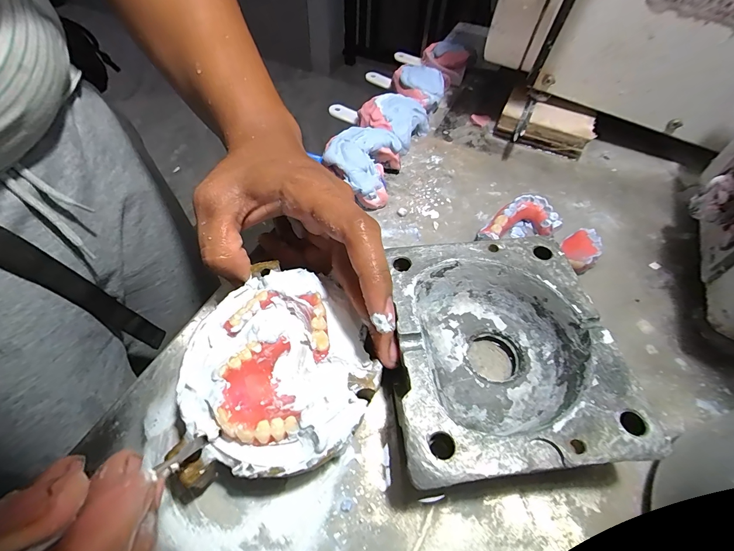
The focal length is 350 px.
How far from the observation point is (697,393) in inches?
8.23

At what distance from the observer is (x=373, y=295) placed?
16.5cm

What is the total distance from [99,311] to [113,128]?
8.10 inches

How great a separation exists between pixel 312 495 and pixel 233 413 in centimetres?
5.7

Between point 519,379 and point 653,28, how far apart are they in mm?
299

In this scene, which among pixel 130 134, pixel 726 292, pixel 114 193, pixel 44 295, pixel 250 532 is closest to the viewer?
pixel 250 532

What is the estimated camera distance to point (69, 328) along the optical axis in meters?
0.351

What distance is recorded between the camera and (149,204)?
42.5 centimetres

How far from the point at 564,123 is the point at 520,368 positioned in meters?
0.268

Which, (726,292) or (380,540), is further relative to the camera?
(726,292)

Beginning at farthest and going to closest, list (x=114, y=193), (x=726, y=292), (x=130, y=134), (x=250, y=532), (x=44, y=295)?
(x=130, y=134) > (x=114, y=193) > (x=44, y=295) > (x=726, y=292) > (x=250, y=532)

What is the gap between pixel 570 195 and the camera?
0.314m

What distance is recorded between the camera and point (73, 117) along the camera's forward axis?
346 millimetres

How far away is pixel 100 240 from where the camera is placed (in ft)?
1.189

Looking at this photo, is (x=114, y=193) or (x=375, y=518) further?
(x=114, y=193)

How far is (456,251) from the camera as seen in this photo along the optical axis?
0.707ft

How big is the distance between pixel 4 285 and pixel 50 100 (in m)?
0.162

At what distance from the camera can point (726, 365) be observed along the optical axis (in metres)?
0.219

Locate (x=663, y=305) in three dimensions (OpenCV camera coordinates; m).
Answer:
(0.209, 0.021, 0.246)

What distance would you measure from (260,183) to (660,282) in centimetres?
29.0

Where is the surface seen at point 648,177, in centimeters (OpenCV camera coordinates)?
(26.9, -9.3, 33.3)

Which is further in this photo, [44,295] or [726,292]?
[44,295]

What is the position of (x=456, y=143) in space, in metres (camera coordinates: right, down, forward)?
(0.090, -0.134, 0.354)
